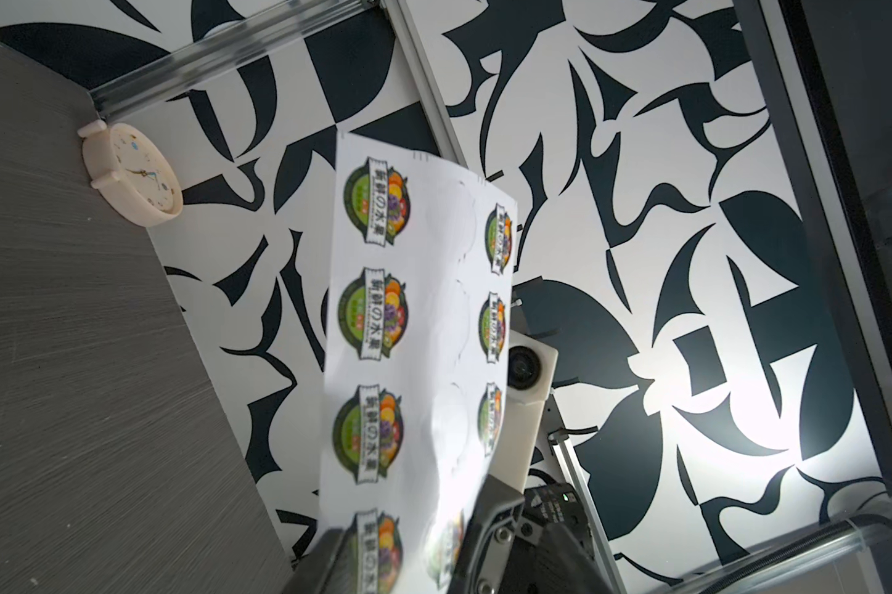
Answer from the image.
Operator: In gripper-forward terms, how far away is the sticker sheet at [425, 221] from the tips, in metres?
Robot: Along the tool axis, the sticker sheet at [425, 221] sits beyond the tool tip by 0.048 m.
